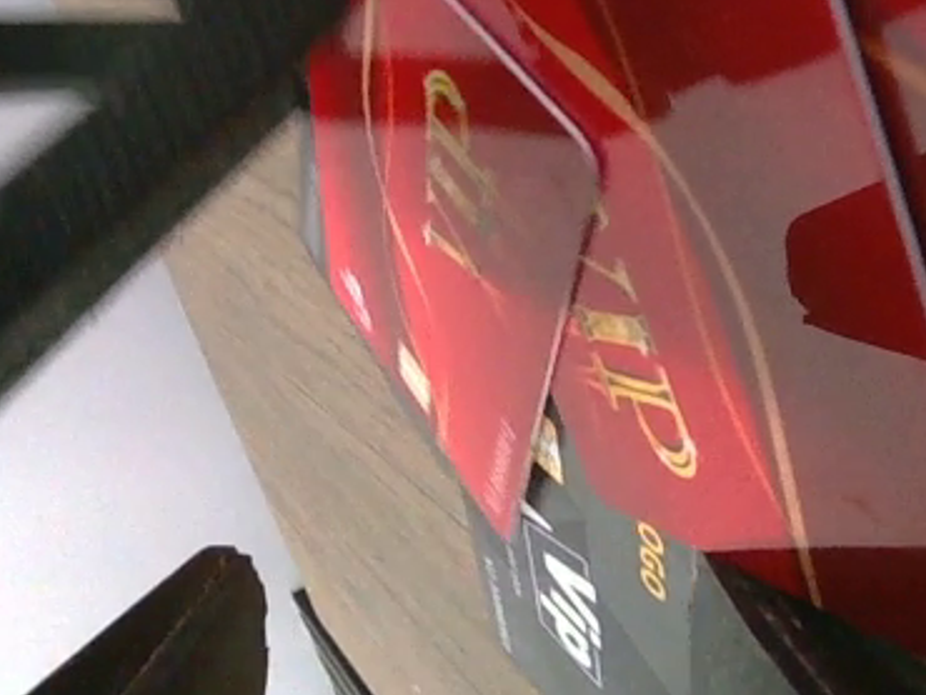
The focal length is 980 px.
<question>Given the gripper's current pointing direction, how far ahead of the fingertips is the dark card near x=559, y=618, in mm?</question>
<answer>That'd be 39 mm.</answer>
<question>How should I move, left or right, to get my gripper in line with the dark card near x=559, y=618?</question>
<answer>Right, I think.</answer>
